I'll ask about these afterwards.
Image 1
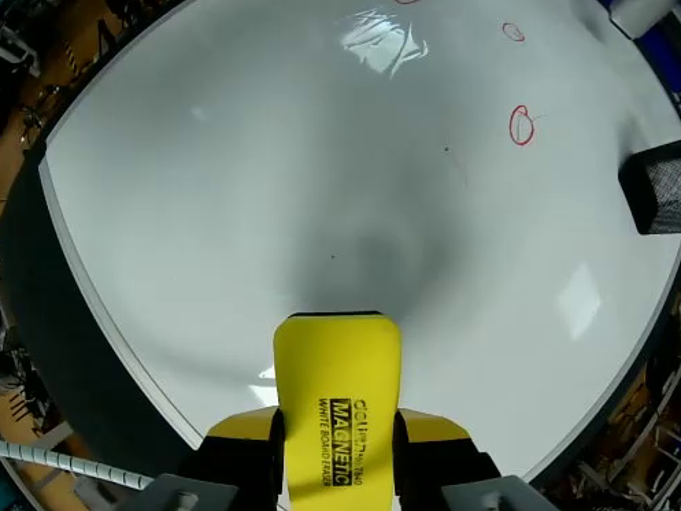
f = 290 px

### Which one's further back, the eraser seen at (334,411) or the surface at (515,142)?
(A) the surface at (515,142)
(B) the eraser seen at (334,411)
A

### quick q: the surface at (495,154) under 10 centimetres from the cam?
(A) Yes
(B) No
B

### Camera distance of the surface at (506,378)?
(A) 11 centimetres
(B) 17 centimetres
B

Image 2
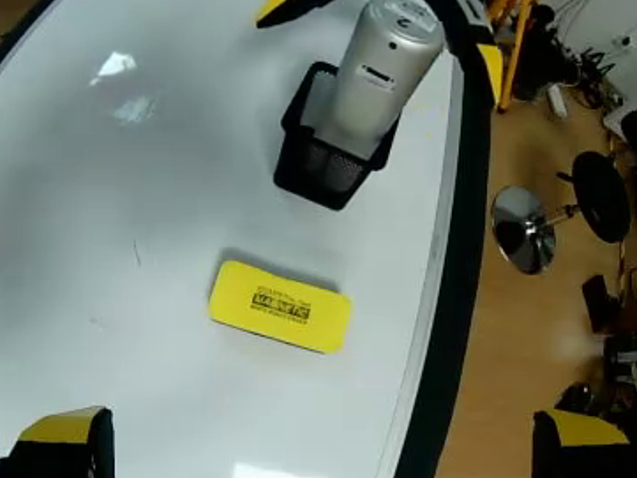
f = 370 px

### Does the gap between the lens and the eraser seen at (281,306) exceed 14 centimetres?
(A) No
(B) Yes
B

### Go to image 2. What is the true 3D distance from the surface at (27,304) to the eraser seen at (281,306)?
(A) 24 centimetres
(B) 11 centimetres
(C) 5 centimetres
A

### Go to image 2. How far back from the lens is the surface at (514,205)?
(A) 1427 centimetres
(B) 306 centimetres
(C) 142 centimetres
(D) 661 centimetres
C

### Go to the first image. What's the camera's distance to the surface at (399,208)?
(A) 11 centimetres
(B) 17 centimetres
B

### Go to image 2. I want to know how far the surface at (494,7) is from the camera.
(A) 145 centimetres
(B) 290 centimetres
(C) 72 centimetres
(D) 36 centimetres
A

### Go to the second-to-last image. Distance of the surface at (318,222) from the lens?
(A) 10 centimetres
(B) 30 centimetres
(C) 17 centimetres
C

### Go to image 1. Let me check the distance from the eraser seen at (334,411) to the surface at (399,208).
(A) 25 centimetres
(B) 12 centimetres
B

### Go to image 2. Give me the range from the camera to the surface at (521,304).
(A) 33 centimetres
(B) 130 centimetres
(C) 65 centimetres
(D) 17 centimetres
B

